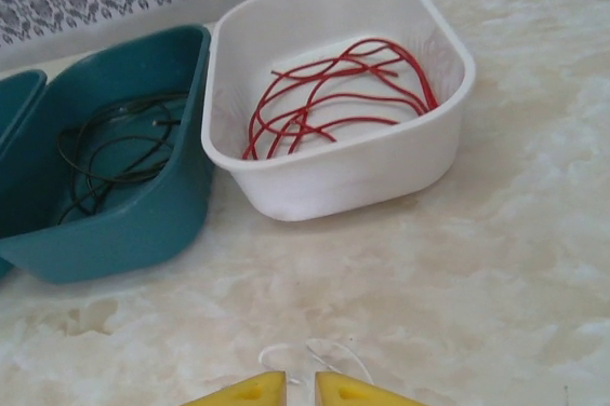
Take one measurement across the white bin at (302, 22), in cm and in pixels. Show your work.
Actual size ≈ 16.1 cm
Opposite edges: (202, 126), (470, 55)
Size in the image = √((470 - 202)² + (126 - 55)²) = 277 px
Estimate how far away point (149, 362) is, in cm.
24.6
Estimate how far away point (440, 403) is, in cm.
18.9
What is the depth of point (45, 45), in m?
0.62
